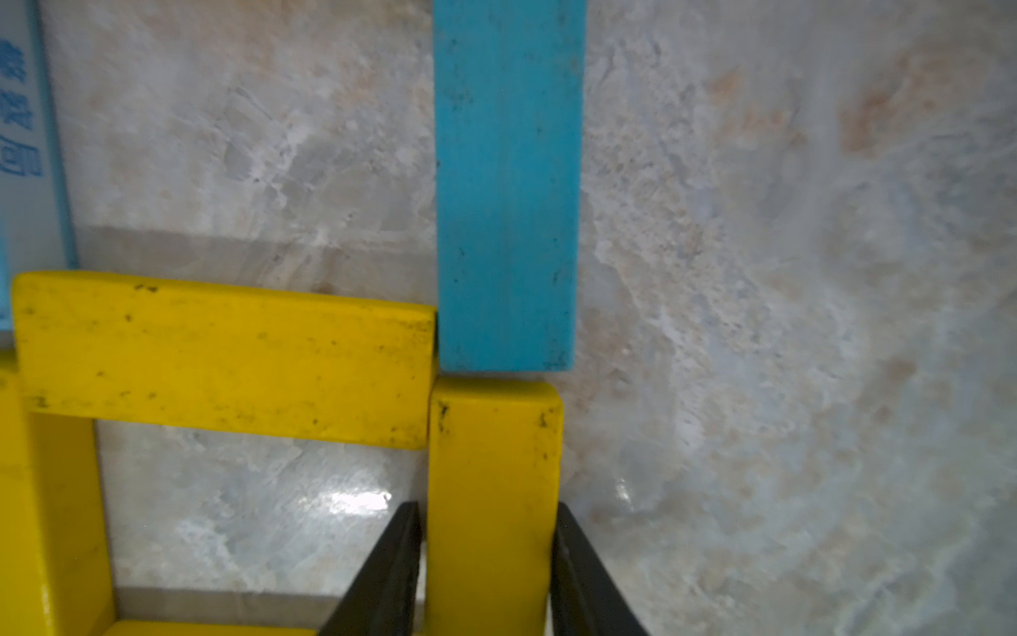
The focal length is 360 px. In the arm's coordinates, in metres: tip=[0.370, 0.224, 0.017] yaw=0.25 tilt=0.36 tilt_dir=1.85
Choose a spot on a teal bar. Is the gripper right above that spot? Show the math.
Teal bar: at (509, 182)
Going straight down, the gripper lands at: (489, 522)
Offset right in the picture ≈ 0.004 m
Offset up in the picture ≈ 0.079 m
Picture right, in the arm's axes = (cos(yaw), sin(yaw)) = (cos(0.25), sin(0.25)) = (0.969, 0.247)
Picture up, in the arm's axes = (-sin(yaw), cos(yaw)) = (-0.247, 0.969)
Move = offset right × picture right + offset up × picture up = 0.004 × (0.969, 0.247) + 0.079 × (-0.247, 0.969) = (-0.016, 0.078) m
Goal = tip + move = (0.370, 0.224) + (-0.016, 0.078) = (0.354, 0.302) m
Length of the move = √((-0.016)² + 0.078²) = 0.080 m
Lined up (within 0.02 m)? 0.080 ≥ 0.02, so no
